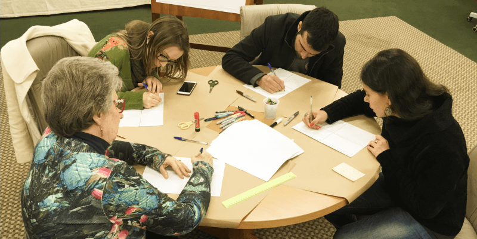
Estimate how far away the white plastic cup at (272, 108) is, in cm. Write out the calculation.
Edges: (271, 97), (271, 119)
Actual size across the view ≈ 10.7 cm
Size in the image = 119 - 97 = 22 px
Focal length ≈ 320 px
Distance = focal length * actual size / size in the image = 320 * 10.7 / 22 = 155.6 cm
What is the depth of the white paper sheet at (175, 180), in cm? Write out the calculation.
Edges: (142, 173), (223, 178)
Actual size across the view ≈ 30.5 cm
Size in the image = sqrt((223 - 142)^2 + (178 - 173)^2) = 81 px
Distance = focal length * actual size / size in the image = 320 * 30.5 / 81 = 120.5 cm
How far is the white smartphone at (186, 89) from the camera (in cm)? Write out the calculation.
Edges: (177, 93), (196, 82)
Actual size across the view ≈ 12.4 cm
Size in the image = sqrt((196 - 177)^2 + (93 - 82)^2) = 22 px
Distance = focal length * actual size / size in the image = 320 * 12.4 / 22 = 180.4 cm
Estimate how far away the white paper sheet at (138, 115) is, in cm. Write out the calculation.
Edges: (122, 113), (163, 112)
Actual size across the view ≈ 19.8 cm
Size in the image = sqrt((163 - 122)^2 + (113 - 112)^2) = 41 px
Distance = focal length * actual size / size in the image = 320 * 19.8 / 41 = 154.5 cm
